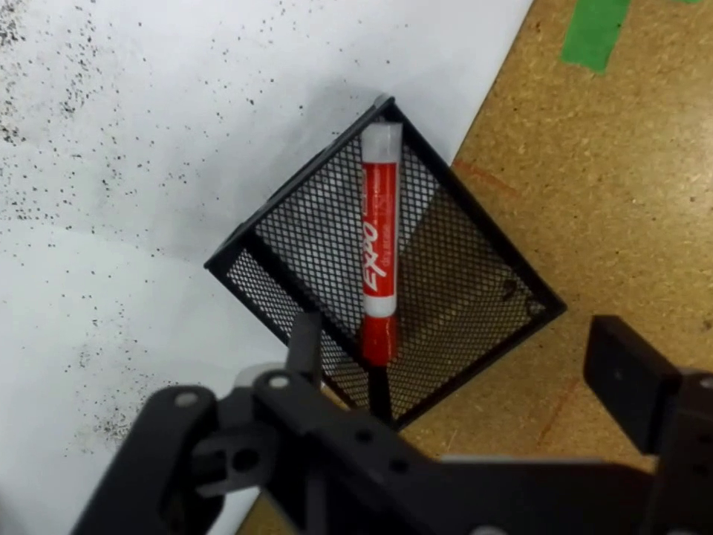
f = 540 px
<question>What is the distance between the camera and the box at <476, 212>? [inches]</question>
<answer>10.2 inches</answer>
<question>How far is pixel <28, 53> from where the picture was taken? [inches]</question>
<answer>9.6 inches</answer>
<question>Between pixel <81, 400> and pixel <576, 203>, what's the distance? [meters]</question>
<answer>0.285 meters</answer>
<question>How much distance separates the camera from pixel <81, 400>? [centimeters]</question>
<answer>30.6 centimeters</answer>
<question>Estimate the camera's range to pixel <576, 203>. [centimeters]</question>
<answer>26.5 centimeters</answer>
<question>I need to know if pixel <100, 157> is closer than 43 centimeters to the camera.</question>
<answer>yes</answer>
